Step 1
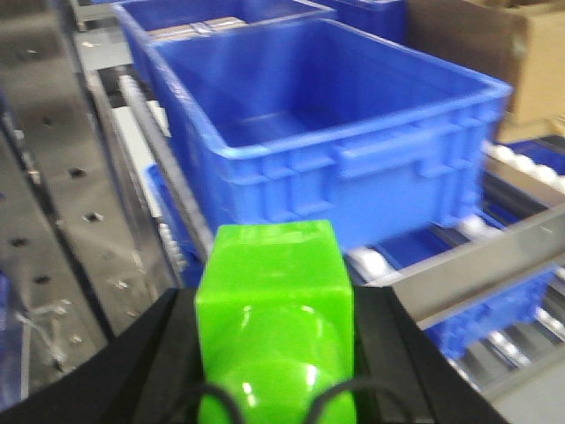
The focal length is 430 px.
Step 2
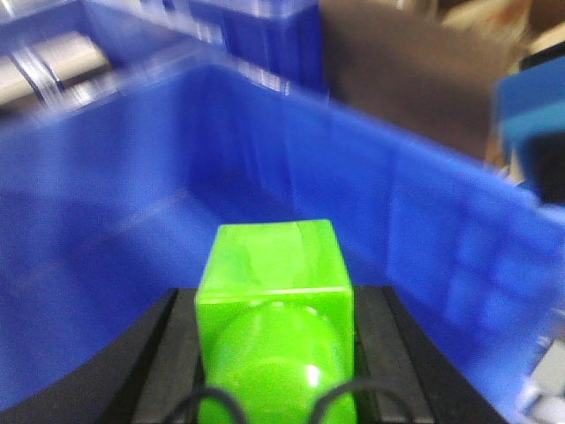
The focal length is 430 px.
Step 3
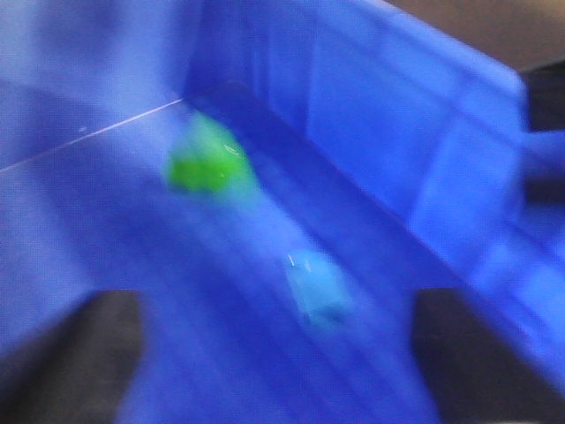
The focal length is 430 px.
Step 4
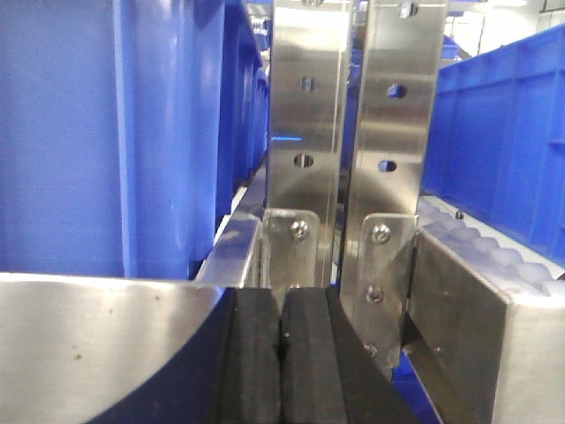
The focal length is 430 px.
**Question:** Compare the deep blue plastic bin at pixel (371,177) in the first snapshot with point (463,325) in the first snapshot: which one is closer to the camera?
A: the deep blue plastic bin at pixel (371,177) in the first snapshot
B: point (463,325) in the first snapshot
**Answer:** A

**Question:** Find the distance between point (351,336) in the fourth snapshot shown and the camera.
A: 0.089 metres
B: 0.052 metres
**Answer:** A

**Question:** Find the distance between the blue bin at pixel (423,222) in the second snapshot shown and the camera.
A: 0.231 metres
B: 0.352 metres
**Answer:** B

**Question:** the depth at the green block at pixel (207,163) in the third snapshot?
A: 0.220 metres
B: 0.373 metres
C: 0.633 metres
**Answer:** B

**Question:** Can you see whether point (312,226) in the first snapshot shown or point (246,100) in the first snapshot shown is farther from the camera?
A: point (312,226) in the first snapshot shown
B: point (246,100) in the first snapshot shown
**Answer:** B

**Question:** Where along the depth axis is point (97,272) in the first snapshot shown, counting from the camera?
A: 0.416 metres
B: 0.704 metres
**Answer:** A

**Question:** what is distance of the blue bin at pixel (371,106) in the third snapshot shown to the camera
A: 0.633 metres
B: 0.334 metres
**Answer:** B

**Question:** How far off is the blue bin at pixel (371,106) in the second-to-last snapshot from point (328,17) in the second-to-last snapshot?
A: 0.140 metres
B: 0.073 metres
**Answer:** B

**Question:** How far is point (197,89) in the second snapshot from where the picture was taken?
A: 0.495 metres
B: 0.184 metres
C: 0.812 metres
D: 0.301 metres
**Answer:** A

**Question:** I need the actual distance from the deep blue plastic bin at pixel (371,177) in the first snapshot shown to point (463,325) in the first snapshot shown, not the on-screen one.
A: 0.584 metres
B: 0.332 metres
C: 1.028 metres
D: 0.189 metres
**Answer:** A

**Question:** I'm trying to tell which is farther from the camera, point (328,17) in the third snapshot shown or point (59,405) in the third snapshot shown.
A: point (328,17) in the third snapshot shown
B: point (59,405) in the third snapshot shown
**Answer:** A

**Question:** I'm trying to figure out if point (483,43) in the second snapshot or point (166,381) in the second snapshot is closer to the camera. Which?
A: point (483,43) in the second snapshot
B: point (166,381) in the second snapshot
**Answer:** B

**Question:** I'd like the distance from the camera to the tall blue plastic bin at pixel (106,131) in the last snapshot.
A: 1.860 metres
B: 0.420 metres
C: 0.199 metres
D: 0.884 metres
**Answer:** C

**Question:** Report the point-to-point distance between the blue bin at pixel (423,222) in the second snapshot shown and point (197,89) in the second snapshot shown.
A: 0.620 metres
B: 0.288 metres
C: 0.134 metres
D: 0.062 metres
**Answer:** B

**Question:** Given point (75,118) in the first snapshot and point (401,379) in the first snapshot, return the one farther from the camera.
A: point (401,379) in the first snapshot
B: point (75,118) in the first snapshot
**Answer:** B

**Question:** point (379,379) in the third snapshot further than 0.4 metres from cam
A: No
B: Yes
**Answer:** A

